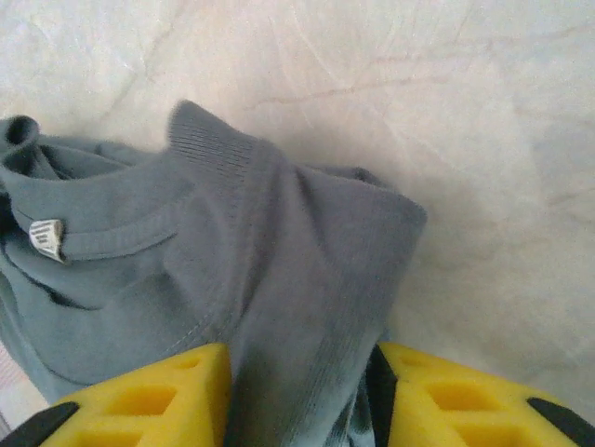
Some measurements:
In this image, the small white tag sits on the gripper's left.
Aiming the tool tip at the t-shirt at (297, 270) without moving forward requires 0.0 centimetres to the left and 2.3 centimetres up.
Seen from the wrist camera, the small white tag sits off the gripper axis vertically, at 0.3 centimetres up.
